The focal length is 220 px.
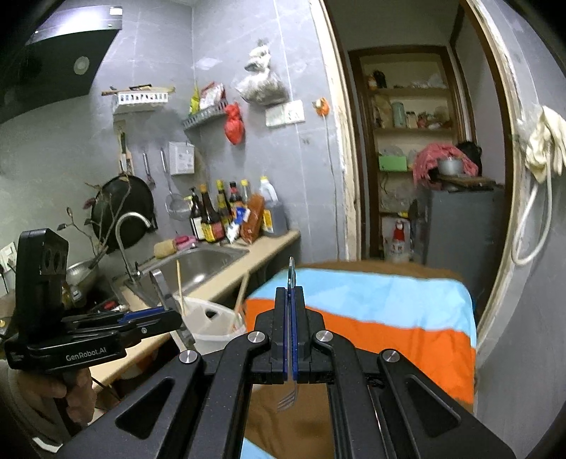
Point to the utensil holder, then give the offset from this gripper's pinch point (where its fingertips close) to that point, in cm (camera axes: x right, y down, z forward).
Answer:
[212,327], offset (-11.5, 10.5, 17.8)

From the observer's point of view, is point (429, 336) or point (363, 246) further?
point (363, 246)

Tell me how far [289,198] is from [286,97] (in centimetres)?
42.9

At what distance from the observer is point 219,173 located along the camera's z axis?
106.3 centimetres

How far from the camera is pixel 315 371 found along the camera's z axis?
65 millimetres

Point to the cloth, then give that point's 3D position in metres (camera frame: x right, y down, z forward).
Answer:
[389, 317], at (0.214, 0.163, 0.386)

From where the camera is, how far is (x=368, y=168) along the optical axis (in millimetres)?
1782

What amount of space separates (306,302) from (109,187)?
0.775 metres

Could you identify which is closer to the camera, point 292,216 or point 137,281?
point 137,281

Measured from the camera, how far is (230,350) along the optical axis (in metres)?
0.070

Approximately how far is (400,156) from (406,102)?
582 mm

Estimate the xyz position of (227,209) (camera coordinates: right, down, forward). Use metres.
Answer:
(-0.273, -0.136, 1.008)

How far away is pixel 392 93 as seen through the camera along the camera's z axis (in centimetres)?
146.8

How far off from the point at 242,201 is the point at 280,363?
0.993 metres

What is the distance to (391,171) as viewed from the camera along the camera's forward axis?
175.9 cm

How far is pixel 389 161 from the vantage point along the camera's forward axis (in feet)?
5.301

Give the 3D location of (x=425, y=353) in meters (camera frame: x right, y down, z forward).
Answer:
(0.246, 0.202, 0.283)

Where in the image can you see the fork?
[288, 399]

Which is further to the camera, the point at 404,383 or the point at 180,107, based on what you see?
the point at 180,107

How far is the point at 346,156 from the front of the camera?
74.3 cm
